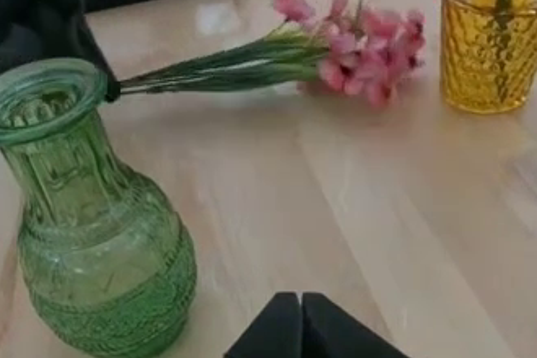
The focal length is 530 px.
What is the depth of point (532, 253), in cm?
27.1
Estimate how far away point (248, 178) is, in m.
0.340
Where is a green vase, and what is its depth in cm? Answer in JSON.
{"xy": [108, 259], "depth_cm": 20.4}
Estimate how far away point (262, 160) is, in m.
0.352
